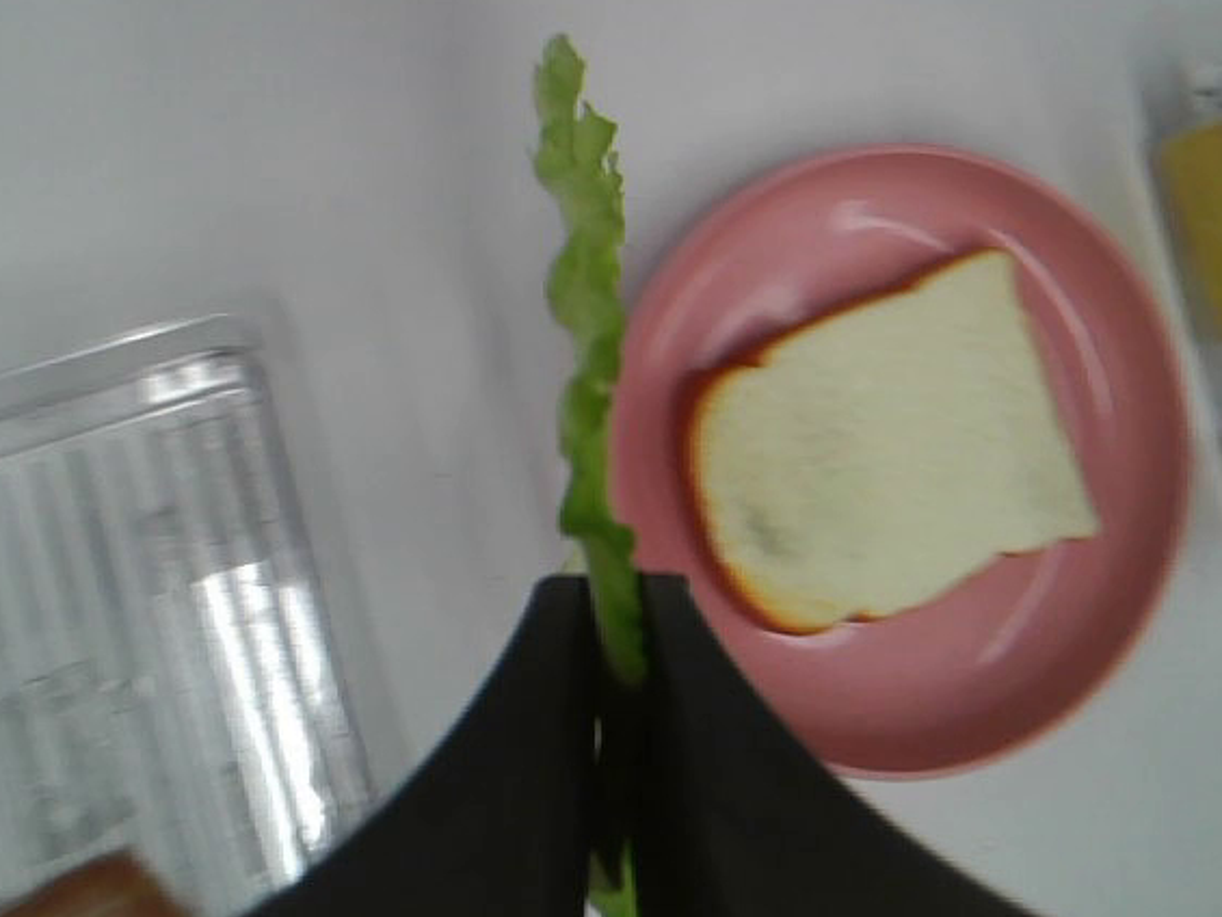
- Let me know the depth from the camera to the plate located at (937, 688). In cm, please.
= 36.7
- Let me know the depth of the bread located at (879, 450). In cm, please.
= 34.6
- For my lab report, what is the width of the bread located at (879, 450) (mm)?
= 129
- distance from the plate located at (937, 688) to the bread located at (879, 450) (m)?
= 0.089
